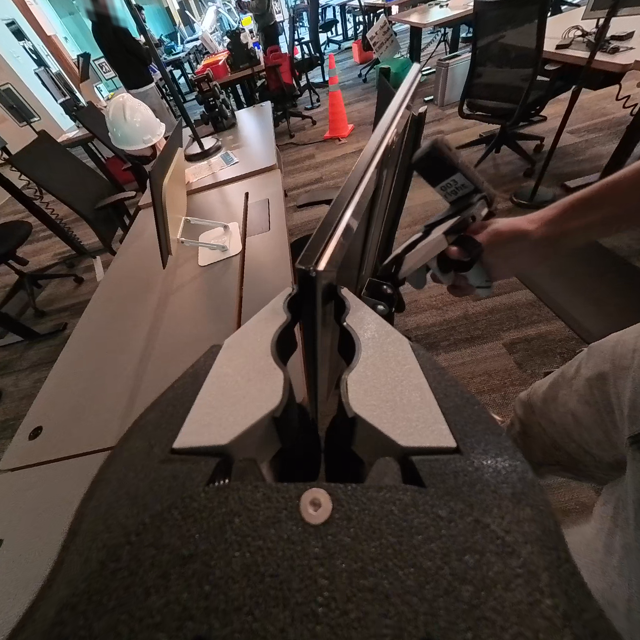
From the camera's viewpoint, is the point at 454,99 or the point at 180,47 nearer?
the point at 454,99

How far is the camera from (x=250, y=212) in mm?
1128

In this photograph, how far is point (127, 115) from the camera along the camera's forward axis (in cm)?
111.3

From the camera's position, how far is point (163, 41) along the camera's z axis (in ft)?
14.74

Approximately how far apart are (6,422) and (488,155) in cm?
389.0

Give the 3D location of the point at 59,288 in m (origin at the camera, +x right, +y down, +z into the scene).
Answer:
(-2.349, -0.281, 2.418)

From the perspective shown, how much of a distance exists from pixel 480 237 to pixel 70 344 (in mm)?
1135

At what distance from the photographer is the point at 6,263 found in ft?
6.98

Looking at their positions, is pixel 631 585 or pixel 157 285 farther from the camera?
pixel 157 285

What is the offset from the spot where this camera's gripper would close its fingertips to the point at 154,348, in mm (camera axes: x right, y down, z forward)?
(-472, 97, 612)

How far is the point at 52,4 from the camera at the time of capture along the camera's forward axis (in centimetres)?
399.0

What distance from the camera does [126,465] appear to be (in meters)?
0.06

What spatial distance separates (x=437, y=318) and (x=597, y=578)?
3.859 ft

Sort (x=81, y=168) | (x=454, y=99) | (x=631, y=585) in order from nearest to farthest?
(x=631, y=585)
(x=81, y=168)
(x=454, y=99)

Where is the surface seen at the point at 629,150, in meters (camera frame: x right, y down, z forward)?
(1.882, -1.032, 1.632)

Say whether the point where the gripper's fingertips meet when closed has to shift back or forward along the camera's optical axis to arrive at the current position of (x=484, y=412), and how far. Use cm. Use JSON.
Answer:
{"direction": "back", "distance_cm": 8.1}

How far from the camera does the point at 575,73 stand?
1.51 meters

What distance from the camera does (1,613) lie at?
432 millimetres

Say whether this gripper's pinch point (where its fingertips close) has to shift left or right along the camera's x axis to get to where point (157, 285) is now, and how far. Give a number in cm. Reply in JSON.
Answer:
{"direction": "left", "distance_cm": 57.6}

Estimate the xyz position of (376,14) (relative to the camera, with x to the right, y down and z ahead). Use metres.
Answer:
(0.851, -4.597, 4.045)

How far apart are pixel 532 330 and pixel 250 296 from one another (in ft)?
4.28

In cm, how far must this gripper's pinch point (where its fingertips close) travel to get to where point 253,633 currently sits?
13.0

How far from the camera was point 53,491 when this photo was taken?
1.769 feet

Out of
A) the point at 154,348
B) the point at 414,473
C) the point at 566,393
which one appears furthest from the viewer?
the point at 154,348

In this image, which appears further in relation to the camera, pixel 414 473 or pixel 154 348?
pixel 154 348

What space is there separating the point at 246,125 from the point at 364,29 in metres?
4.06

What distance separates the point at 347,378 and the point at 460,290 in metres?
0.31
